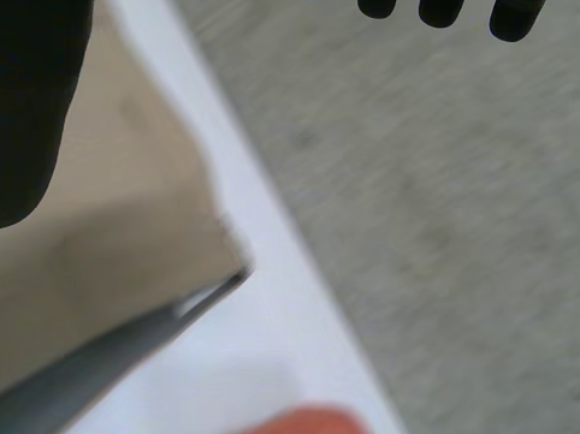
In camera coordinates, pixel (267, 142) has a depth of 624 millimetres.
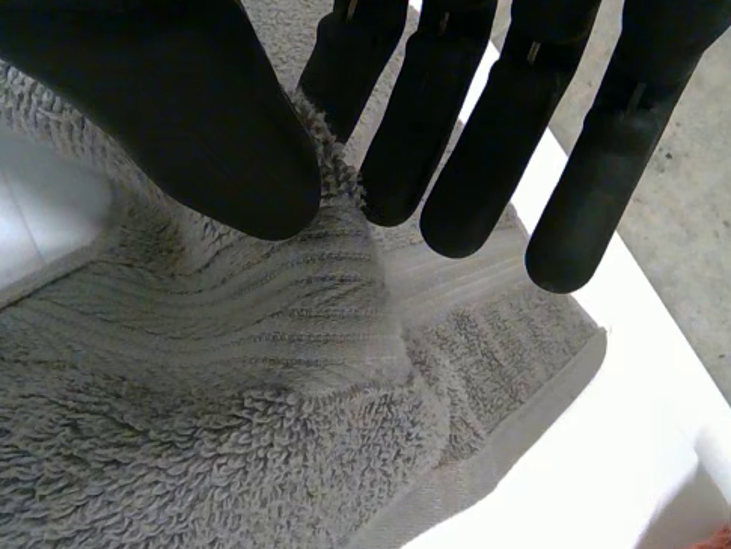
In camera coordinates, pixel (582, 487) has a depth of 278 millimetres.
